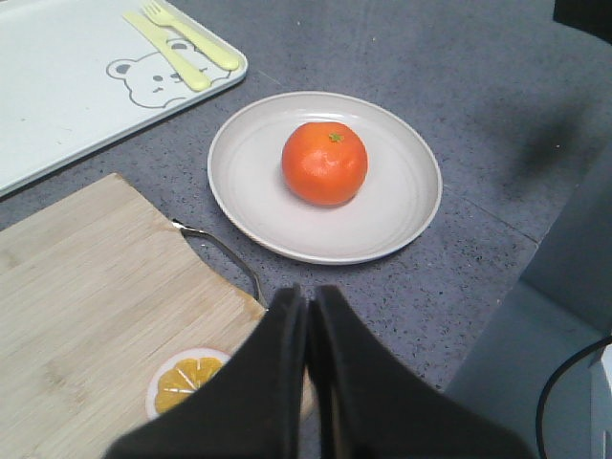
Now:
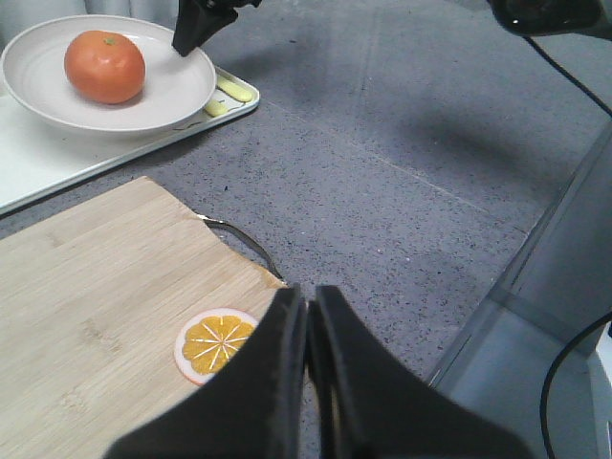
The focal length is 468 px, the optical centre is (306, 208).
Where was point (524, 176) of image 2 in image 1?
[539, 169]
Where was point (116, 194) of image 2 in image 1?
[81, 197]
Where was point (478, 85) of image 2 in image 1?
[494, 49]
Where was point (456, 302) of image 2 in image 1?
[458, 330]
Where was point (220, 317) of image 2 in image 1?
[197, 360]
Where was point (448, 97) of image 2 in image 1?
[460, 64]
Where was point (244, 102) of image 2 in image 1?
[230, 71]
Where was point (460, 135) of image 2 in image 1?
[471, 115]
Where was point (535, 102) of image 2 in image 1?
[556, 73]
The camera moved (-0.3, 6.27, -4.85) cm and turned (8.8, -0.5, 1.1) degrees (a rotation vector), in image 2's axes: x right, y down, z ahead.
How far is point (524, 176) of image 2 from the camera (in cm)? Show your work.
Same point in image 1: (539, 169)
Lens distortion: small
With the camera's turn undone = (539, 169) rotated by (-8.8, 0.5, -1.1) degrees = (544, 236)
Shift in y = 236 - 176 = 60 px
Pixels from centre = 236 - 208 = 28 px
Depth = (focal length × move down - pixels from centre × move ahead) / shift = (468 × 6.27 - 28 × (-4.85)) / 60 = (2934.36 - (-135.8)) / 60 = 3070.16 / 60 = 51.2 cm
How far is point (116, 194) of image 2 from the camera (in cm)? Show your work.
Same point in image 1: (81, 197)
Lens distortion: small
With the camera's turn undone = (81, 197) rotated by (-8.8, 0.5, -1.1) degrees = (85, 273)
Shift in y = 273 - 194 = 79 px
Pixels from centre = 273 - 208 = 65 px
Depth = (focal length × move down - pixels from centre × move ahead) / shift = (468 × 6.27 - 65 × (-4.85)) / 79 = (2934.36 - (-315.25)) / 79 = 3249.61 / 79 = 41.1 cm
